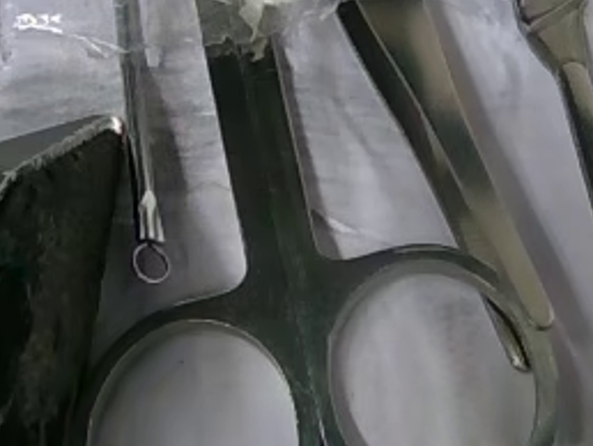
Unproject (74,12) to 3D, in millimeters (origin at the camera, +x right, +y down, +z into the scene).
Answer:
(-28, -27, 114)

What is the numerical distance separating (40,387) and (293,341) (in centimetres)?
2.6

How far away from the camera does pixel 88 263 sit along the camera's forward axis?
0.289 feet

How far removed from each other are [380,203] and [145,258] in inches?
1.02

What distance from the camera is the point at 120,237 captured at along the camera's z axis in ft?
0.33

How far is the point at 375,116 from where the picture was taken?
0.346 ft

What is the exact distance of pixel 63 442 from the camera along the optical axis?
0.277 feet

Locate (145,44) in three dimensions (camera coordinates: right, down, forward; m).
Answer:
(-0.019, -0.022, 0.111)

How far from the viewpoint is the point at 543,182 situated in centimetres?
10.1

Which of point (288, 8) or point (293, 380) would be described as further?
point (288, 8)

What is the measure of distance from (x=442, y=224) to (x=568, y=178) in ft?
0.05

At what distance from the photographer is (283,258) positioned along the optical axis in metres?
0.10

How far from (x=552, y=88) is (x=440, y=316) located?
0.107 ft

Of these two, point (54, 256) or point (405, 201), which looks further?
point (405, 201)

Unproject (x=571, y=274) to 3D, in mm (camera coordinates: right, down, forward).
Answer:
(29, 5, 96)

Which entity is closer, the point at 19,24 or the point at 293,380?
the point at 293,380

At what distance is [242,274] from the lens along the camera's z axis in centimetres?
9.8

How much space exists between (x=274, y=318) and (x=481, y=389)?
22mm

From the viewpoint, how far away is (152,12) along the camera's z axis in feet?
0.38

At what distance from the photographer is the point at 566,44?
0.353 feet

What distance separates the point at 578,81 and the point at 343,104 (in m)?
0.03
